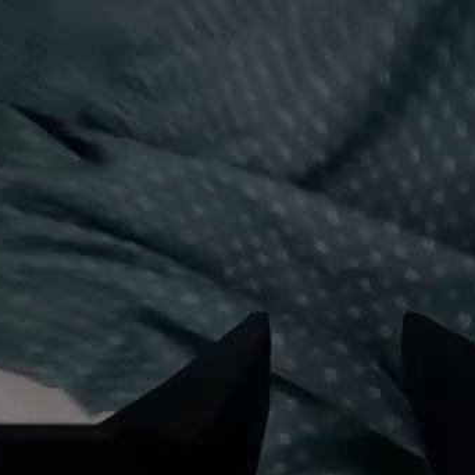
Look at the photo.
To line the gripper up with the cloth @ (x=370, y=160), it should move 1 inch to the right and 1 inch up.
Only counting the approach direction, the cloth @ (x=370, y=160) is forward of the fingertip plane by 3 inches.
